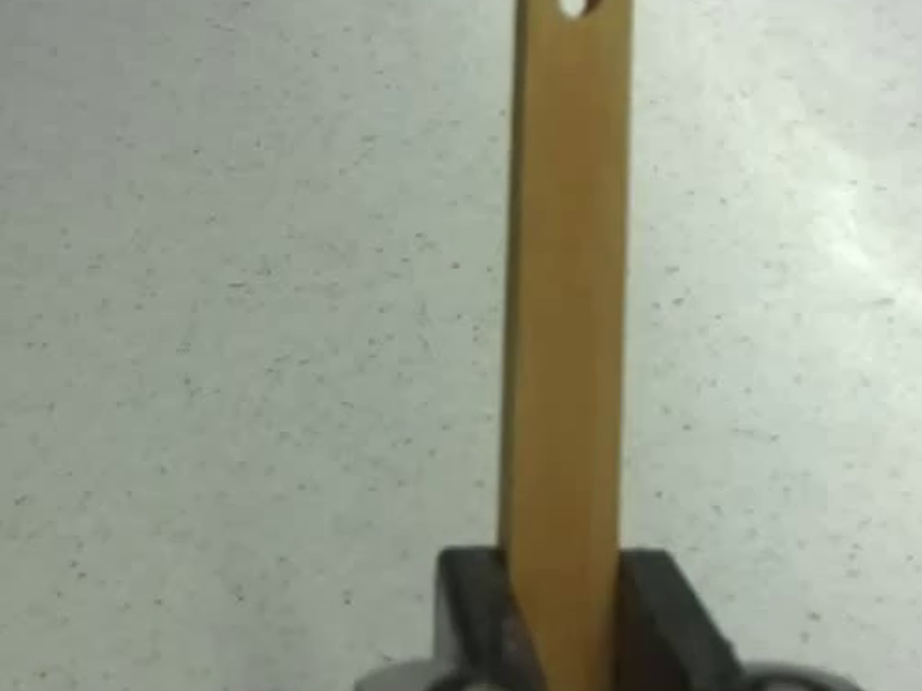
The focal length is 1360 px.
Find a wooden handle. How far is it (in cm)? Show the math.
Location: (569, 152)
Edge pixels: (508, 323), (623, 326)
Span in pixels = sqrt((623 - 508)^2 + (326 - 323)^2) = 115 px
Physical span ≈ 1.3 cm
Distance = focal length * physical span / span in pixels = 1360 * 1.3 / 115 = 15.4 cm
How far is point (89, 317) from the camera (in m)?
0.394
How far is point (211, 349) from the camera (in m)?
0.378
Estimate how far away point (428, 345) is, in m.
0.359
